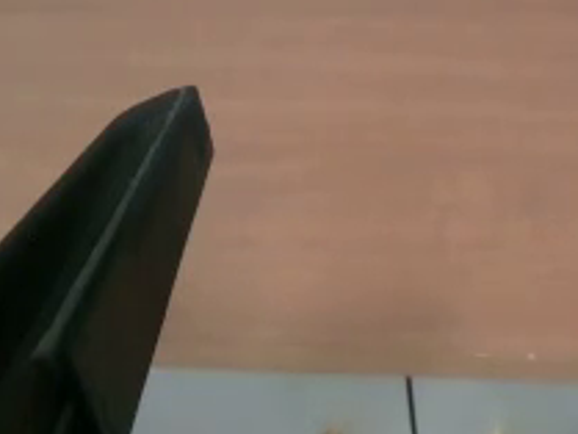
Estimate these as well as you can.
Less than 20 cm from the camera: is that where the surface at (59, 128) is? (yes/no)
no
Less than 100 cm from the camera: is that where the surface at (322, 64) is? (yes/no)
yes
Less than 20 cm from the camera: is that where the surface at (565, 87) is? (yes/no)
no
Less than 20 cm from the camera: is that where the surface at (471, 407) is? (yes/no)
no
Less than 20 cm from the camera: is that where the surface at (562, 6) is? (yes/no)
no
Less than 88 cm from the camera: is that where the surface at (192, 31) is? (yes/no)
yes
